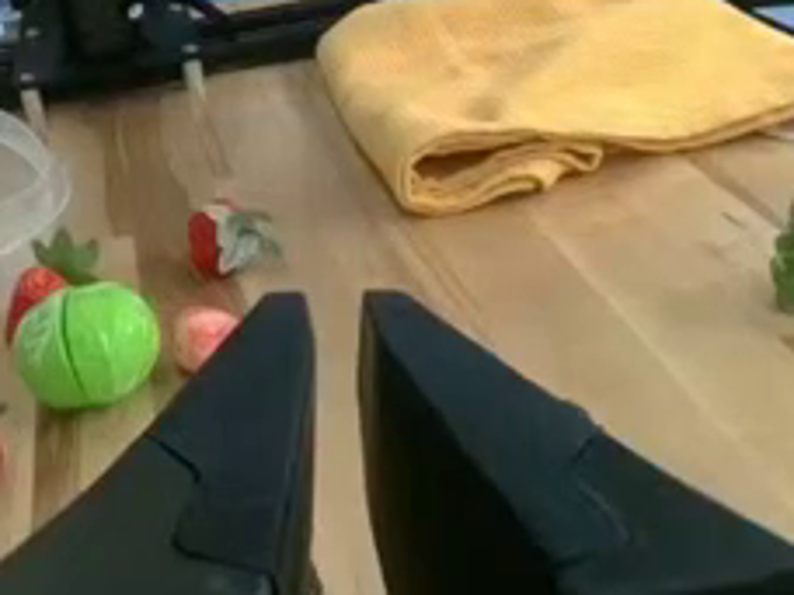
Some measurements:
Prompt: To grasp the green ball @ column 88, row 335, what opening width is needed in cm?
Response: 5.1 cm

